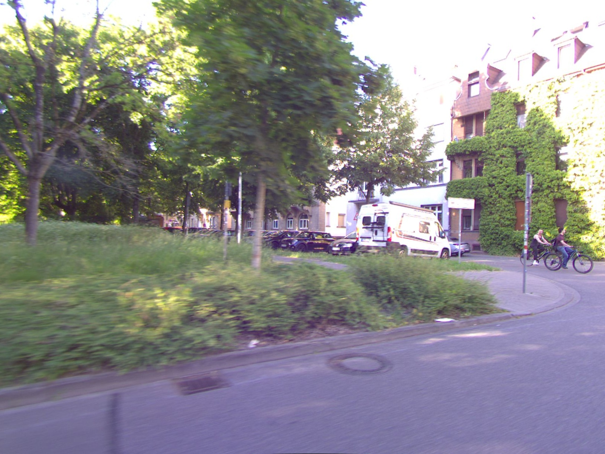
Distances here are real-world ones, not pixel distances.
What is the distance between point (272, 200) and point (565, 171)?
2380cm

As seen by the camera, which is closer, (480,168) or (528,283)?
(528,283)

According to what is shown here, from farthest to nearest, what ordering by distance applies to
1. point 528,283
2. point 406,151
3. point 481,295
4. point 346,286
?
point 406,151, point 528,283, point 481,295, point 346,286

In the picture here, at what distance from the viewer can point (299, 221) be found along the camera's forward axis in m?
48.3

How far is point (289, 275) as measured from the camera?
18.0 ft

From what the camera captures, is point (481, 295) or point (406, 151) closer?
point (481, 295)

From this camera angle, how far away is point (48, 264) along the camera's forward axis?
8.66m

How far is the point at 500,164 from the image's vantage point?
26.4 m

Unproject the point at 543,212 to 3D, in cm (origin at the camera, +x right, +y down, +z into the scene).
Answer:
(1592, -93, 2400)

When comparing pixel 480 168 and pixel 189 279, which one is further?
pixel 480 168

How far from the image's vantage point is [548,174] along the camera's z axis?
2369 centimetres

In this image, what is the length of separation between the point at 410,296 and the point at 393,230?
9669 mm

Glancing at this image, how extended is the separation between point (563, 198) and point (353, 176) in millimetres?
13900

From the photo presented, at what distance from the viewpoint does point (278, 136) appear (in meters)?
6.98

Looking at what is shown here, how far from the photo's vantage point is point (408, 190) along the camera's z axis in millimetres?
33688

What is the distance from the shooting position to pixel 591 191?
72.7ft

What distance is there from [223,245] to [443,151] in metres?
24.1

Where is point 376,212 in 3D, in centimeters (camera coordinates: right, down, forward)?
(328, -63, 1645)

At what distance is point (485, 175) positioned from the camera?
27132 millimetres

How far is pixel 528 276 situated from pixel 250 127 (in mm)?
11563

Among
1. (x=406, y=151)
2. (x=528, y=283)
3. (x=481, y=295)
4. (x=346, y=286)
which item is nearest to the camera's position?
(x=346, y=286)

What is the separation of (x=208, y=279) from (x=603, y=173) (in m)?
25.4

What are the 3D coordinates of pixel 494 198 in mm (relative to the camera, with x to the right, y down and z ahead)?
(13935, -1960, 26633)
